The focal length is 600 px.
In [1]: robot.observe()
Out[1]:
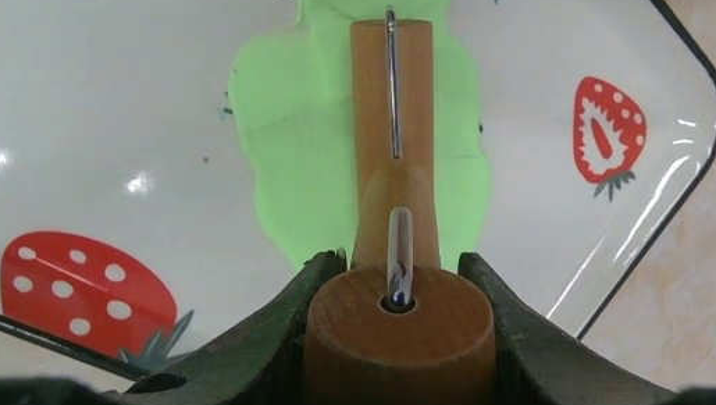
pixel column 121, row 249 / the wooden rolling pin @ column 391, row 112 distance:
121 mm.
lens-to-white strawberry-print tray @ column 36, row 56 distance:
214 mm.
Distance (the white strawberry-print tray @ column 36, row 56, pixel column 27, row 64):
4 mm.
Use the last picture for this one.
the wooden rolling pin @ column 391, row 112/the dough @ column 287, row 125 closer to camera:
The wooden rolling pin.
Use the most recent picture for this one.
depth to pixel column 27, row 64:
214 mm.
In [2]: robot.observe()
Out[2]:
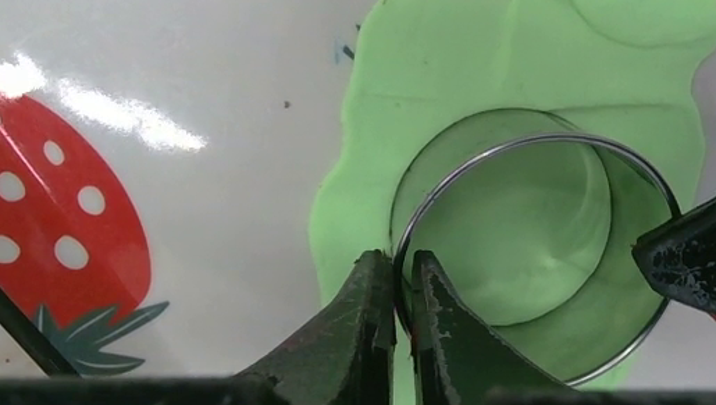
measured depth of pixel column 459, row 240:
167 mm.
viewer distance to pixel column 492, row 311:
174 mm.
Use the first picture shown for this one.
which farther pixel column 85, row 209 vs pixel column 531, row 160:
Pixel column 531, row 160.
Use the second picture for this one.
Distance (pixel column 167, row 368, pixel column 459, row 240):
93 mm.
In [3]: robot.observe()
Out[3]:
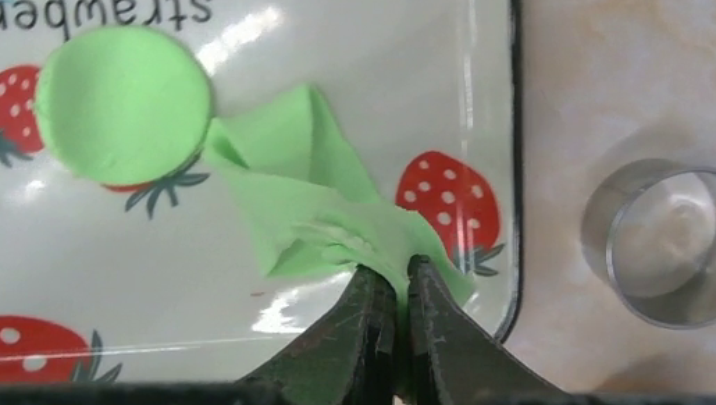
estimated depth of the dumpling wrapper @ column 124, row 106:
250 mm.
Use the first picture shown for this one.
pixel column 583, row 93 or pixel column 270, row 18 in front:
Pixel column 270, row 18.
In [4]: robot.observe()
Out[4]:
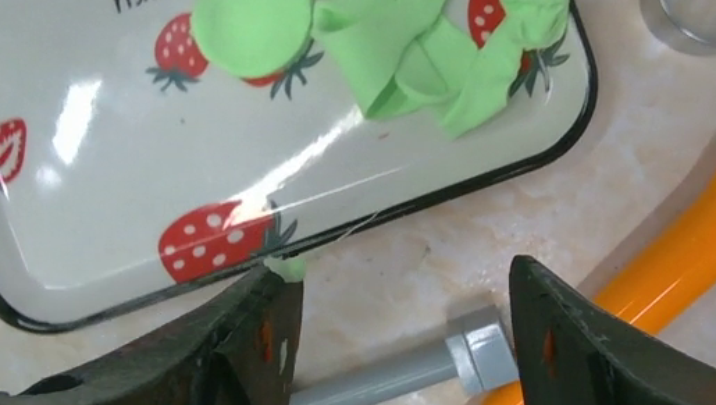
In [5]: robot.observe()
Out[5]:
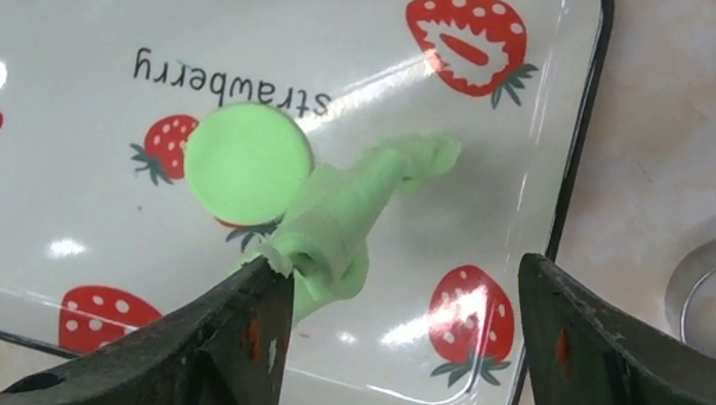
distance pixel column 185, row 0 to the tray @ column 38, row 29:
86 mm.
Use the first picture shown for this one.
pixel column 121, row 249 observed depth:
245 mm.
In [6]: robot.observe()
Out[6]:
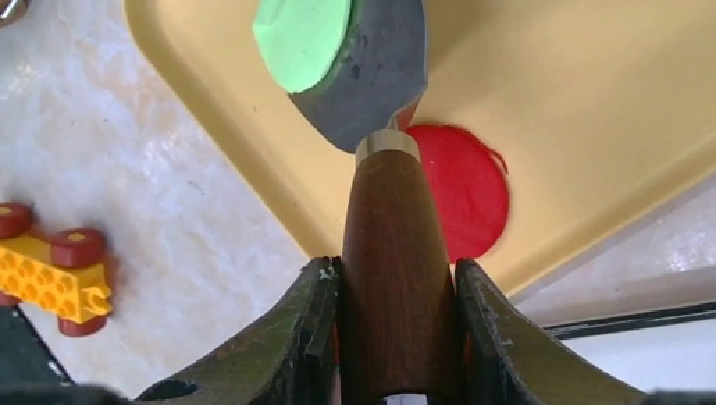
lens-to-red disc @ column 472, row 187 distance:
250 mm.
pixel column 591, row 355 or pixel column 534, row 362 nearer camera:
Pixel column 534, row 362.
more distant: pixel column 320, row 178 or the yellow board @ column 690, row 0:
Pixel column 320, row 178.
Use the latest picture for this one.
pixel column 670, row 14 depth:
200 mm.
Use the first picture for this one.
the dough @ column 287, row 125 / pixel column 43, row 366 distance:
137 mm.
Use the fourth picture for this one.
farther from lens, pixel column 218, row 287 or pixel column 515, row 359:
Pixel column 218, row 287.
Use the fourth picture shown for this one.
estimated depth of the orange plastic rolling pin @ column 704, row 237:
272 mm.
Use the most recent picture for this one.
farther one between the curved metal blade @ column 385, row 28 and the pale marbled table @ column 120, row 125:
The pale marbled table.
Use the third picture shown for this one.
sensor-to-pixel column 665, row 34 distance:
252 mm.
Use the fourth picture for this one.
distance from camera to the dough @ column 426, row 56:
310 mm.
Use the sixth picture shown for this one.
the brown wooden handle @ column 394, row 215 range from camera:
136 mm.
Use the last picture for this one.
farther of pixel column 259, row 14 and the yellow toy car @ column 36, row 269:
The yellow toy car @ column 36, row 269.
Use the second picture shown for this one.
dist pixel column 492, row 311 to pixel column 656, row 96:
77 mm.
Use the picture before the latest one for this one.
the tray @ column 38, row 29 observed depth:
334 mm.
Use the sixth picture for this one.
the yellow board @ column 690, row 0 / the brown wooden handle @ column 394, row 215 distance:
142 mm.
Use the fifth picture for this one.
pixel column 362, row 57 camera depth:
294 mm.
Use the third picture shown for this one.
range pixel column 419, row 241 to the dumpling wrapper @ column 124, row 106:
158 mm.
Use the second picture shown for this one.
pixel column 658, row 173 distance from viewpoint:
155 mm.
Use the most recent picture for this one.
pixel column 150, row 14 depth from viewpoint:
299 mm.
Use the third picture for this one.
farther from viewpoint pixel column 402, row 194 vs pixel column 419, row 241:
Pixel column 402, row 194.
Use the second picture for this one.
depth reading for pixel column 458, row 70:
156 mm.
